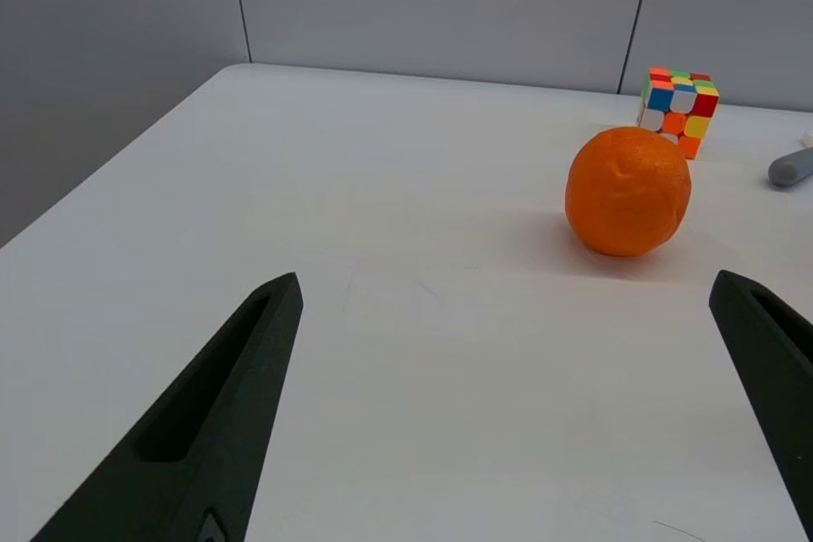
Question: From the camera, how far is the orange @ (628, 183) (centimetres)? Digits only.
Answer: 30.8

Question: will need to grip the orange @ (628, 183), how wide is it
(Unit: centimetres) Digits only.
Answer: 7.2

